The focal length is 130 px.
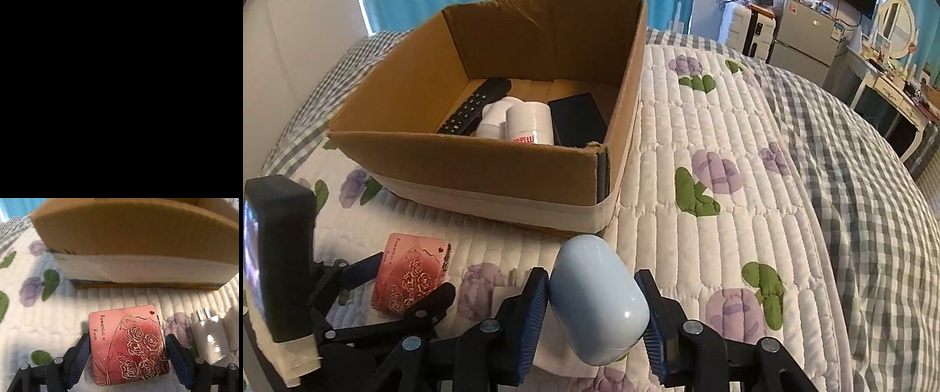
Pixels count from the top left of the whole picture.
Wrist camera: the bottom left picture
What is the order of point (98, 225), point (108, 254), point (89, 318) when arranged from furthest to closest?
point (89, 318), point (108, 254), point (98, 225)

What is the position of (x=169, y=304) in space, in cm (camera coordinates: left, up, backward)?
(-6.0, -1.1, -14.3)

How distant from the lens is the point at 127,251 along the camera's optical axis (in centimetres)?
8.7

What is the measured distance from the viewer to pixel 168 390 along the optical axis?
0.311ft

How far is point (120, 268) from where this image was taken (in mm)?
105

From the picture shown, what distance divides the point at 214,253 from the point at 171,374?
12.3 centimetres

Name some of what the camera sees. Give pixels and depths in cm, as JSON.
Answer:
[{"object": "pink square case", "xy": [127, 345], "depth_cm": 10.1}, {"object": "white plug adapter", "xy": [222, 332], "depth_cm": 10.5}]

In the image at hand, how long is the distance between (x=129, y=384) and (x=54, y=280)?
0.15 m

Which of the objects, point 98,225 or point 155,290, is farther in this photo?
point 155,290

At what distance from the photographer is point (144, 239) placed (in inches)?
3.04

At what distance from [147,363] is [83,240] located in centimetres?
10.7

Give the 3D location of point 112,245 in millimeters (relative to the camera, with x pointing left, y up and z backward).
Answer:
(5, 34, -83)

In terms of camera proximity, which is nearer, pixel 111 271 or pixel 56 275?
pixel 111 271

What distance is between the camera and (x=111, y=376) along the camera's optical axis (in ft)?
0.29

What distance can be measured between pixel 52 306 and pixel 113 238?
0.355ft

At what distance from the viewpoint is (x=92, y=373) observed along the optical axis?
0.10m

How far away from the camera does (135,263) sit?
9.9cm

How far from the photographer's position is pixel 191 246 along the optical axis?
0.08 metres
